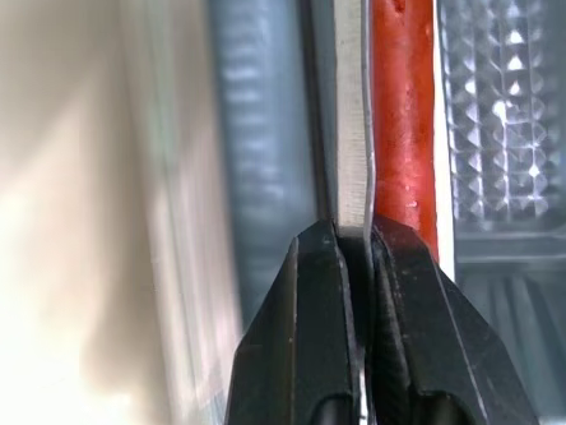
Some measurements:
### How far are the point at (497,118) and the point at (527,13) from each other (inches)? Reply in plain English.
Between the point at (497,118) and the point at (527,13), the distance is 2.4 inches.

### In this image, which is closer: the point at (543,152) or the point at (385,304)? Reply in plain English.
Comparing the point at (543,152) with the point at (385,304), the nearer to the camera is the point at (385,304).

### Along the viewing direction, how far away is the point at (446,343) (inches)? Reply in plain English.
The camera sees the point at (446,343) at a depth of 2.4 inches.

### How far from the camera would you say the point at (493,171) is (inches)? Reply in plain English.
The point at (493,171) is at a depth of 11.6 inches.

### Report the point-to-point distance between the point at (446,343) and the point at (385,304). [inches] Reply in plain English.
The segment joining the point at (446,343) and the point at (385,304) has a length of 0.4 inches.

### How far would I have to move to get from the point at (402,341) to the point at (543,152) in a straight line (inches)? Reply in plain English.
Measured in 3D, the distance from the point at (402,341) to the point at (543,152) is 10.6 inches.

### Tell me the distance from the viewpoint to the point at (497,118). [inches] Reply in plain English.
The camera sees the point at (497,118) at a depth of 11.3 inches.

